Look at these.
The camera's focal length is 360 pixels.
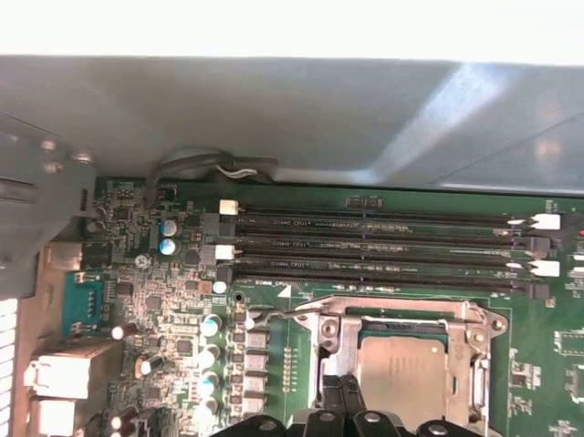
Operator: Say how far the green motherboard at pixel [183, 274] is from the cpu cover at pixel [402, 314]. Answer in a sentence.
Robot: A straight line from the green motherboard at pixel [183, 274] to the cpu cover at pixel [402, 314] would be 4.3 inches long.
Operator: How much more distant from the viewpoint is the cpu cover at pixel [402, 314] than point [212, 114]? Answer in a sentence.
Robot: Depth-wise, the cpu cover at pixel [402, 314] exceeds point [212, 114] by 3.0 inches.
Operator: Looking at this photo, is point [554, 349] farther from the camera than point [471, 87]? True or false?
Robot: true
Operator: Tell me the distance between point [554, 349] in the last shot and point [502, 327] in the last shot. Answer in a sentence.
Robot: In the real scene, point [554, 349] in the last shot and point [502, 327] in the last shot are separated by 1.1 inches, point to point.
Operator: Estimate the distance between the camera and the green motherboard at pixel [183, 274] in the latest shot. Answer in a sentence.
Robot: The z-distance from the camera to the green motherboard at pixel [183, 274] in the latest shot is 7.1 inches.
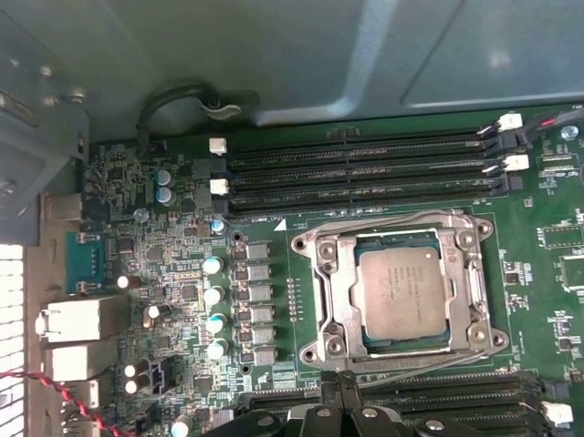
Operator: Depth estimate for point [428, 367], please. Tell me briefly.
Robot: Point [428, 367] is at a depth of 6.9 inches.
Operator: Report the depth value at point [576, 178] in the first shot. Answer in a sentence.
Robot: Along the camera's viewing axis, point [576, 178] in the first shot is 5.6 inches out.
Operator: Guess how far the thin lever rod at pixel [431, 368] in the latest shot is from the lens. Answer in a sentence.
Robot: Measured from the camera, the thin lever rod at pixel [431, 368] in the latest shot is 6.9 inches away.
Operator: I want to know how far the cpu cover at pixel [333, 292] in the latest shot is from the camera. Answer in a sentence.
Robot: The cpu cover at pixel [333, 292] in the latest shot has a depth from the camera of 7.0 inches.
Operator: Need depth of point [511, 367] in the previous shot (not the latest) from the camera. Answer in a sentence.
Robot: In camera coordinates, point [511, 367] in the previous shot (not the latest) has a depth of 6.8 inches.
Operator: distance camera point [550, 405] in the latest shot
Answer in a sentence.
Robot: The depth of point [550, 405] in the latest shot is 6.3 inches.
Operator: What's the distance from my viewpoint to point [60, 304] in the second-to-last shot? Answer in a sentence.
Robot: The depth of point [60, 304] in the second-to-last shot is 6.7 inches.
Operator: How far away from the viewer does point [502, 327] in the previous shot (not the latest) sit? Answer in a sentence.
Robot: Looking through the camera, point [502, 327] in the previous shot (not the latest) is about 6.8 inches away.
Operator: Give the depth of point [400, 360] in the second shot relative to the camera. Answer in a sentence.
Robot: The distance between the camera and point [400, 360] in the second shot comes out to 6.9 inches.
